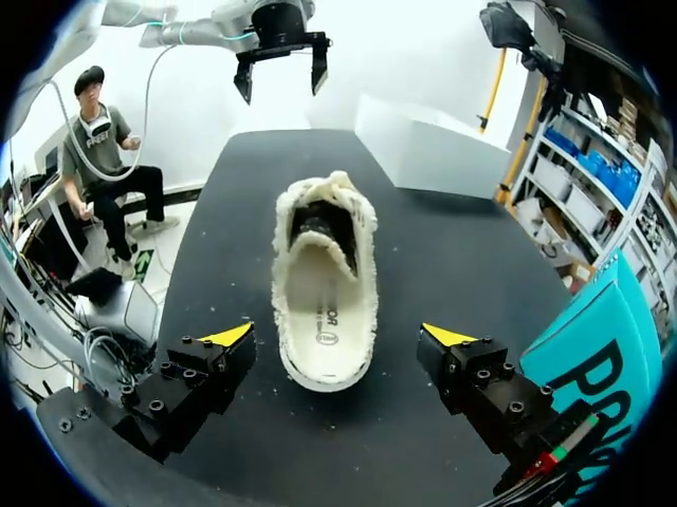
The shoe at pixel 322,263 from pixel 238,100, distance?
148.0 cm

So how far away from us is the white insole at pixel 322,316 in this picture?
18.3 cm

Quick check: how far is pixel 418,144 from the white insole at pixel 322,316?
33.9 cm

What's the z-distance of the shoe at pixel 322,263 from the camera?
20.9 cm

